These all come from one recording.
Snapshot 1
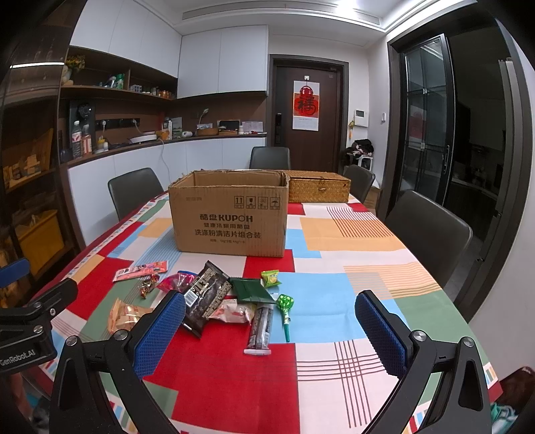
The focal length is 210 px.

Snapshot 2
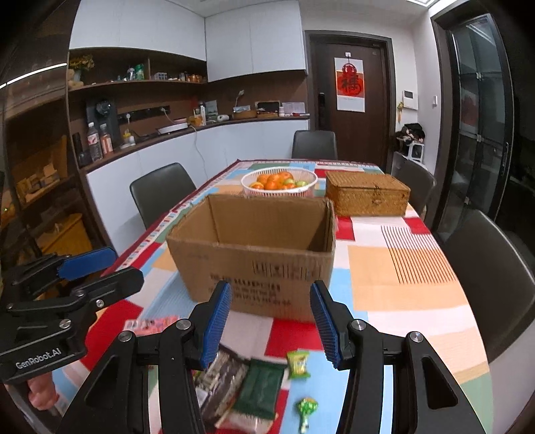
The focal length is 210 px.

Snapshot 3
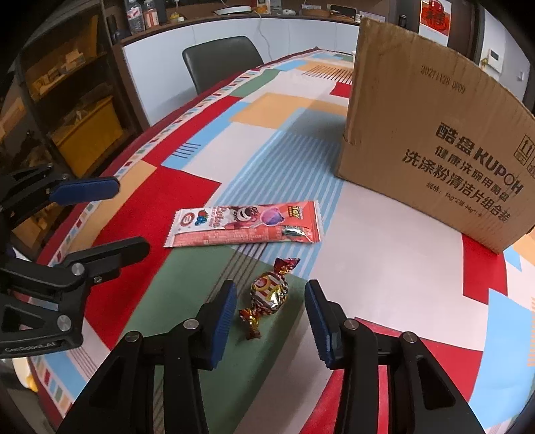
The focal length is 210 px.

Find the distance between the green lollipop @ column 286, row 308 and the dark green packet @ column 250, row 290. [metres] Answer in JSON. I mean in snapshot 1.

{"value_m": 0.059}

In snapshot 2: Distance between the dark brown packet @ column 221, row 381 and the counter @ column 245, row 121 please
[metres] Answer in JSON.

{"value_m": 2.111}

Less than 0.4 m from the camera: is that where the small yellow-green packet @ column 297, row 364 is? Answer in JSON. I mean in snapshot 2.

{"value": true}

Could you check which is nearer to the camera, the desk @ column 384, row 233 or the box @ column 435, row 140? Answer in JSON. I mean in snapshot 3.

{"value": "box"}

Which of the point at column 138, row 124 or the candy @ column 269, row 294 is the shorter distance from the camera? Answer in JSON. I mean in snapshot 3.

{"value": "candy @ column 269, row 294"}

